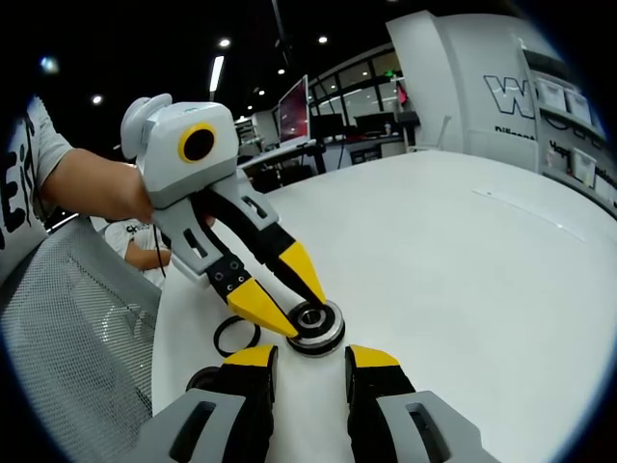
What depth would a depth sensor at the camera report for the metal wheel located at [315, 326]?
12.5cm.
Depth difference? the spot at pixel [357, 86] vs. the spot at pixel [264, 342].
254.4cm.
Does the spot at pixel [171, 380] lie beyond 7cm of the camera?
Yes.
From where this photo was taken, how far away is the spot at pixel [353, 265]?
20.3cm.
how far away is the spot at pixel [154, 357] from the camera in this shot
13.4cm.
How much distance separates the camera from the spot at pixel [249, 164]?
55.3cm.
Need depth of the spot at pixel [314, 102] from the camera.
348.7cm.
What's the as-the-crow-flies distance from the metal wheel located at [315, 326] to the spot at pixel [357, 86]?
389.6cm.
